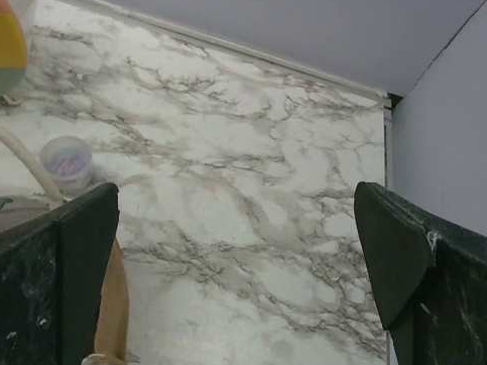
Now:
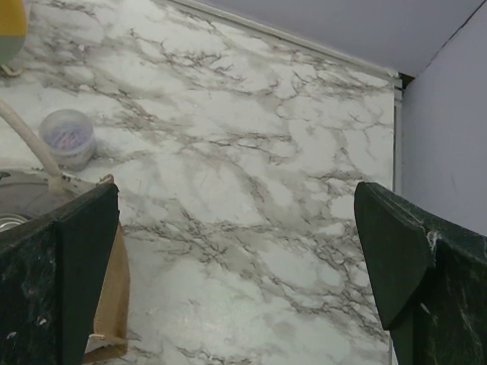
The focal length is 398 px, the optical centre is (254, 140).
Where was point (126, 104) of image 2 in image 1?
[123, 129]
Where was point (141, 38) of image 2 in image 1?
[138, 66]
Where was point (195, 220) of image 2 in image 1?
[192, 241]
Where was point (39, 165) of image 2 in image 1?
[41, 190]
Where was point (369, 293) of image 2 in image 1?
[365, 309]
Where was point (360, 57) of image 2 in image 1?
[349, 79]
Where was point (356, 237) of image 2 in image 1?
[351, 253]
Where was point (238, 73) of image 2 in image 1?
[232, 97]
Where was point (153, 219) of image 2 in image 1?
[151, 241]
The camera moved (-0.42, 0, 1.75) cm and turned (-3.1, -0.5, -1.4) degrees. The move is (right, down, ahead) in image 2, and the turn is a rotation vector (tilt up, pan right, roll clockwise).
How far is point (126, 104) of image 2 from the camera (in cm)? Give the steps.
Match in image 1: (123, 129)
Lens distortion: small
Without the rotation = (123, 129) rotated by (3.1, 0.5, 1.4) degrees = (127, 104)
Parallax in x = 127 − 126 = 1 px, too small to triangulate
Depth by eye ≈ 56.2 cm
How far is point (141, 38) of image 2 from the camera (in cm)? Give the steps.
Match in image 1: (138, 66)
Lens distortion: small
Without the rotation = (138, 66) rotated by (3.1, 0.5, 1.4) degrees = (143, 41)
Parallax in y = 41 − 38 = 3 px, too small to triangulate
Depth by eye ≈ 62.7 cm
